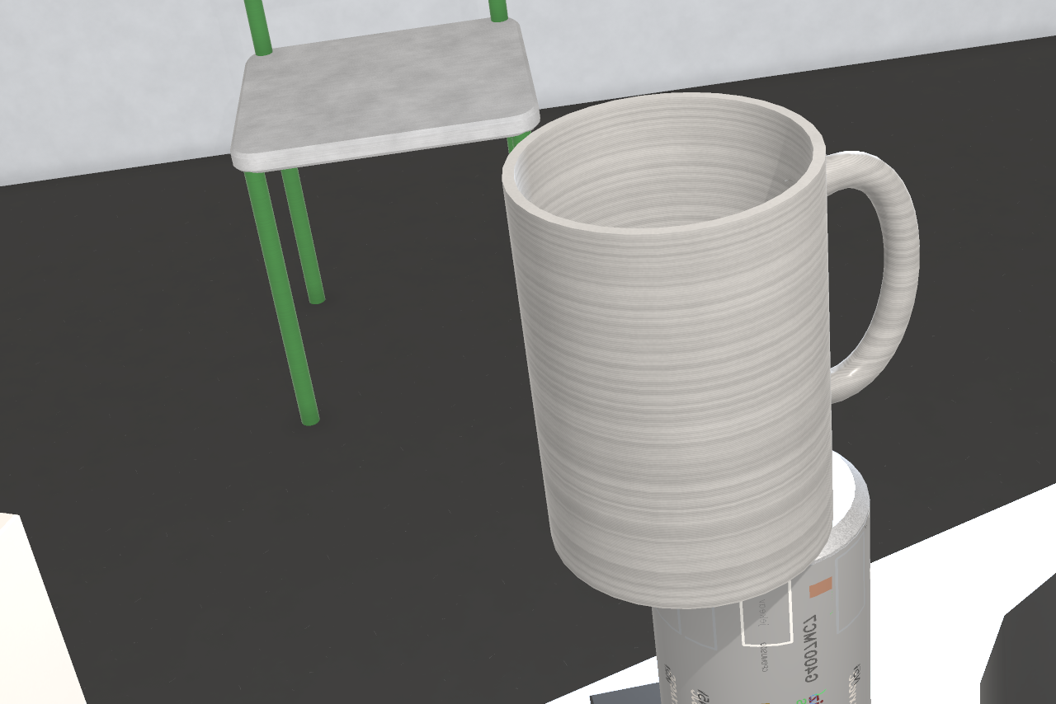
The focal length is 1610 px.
Q: How far apart are the point at x=681, y=195 and the mug located at x=691, y=337 in real space, point to point? Reply in plain English.
A: The actual distance between the point at x=681, y=195 and the mug located at x=691, y=337 is close to 7.7 centimetres.
Q: Any idea how far the point at x=1009, y=213 is from the point at x=929, y=183? Reply in plain English.
A: The segment joining the point at x=1009, y=213 and the point at x=929, y=183 has a length of 17.9 centimetres.
Q: Distance of the mug located at x=691, y=337 from camera < 50 centimetres?
A: Yep
Q: How much farther off is the point at x=1009, y=213 than the point at x=715, y=268? Reply in plain English.
A: From the camera, the point at x=1009, y=213 is more distant than the point at x=715, y=268 by 241.0 centimetres.
Q: From the camera's point of view, which is nearer: the point at x=929, y=183 or the point at x=771, y=435? Reply in plain English.
A: The nearer to the camera, of the point at x=929, y=183 and the point at x=771, y=435, is the point at x=771, y=435.
Q: Which sits in front relative to the camera, the point at x=337, y=225 or the point at x=681, y=195? Reply in plain English.
A: Looking at the point at x=337, y=225 and the point at x=681, y=195, the camera sits closer to the point at x=681, y=195.
Q: how far between the point at x=337, y=225 and the point at x=715, y=268
Reply in plain English.
A: As the crow flies, the point at x=337, y=225 to the point at x=715, y=268 is 271.3 centimetres.
Q: What's the 3D distance the point at x=771, y=435 to the point at x=610, y=695? Reply in plain English.
A: From the point at x=771, y=435 to the point at x=610, y=695 it is 24.9 centimetres.
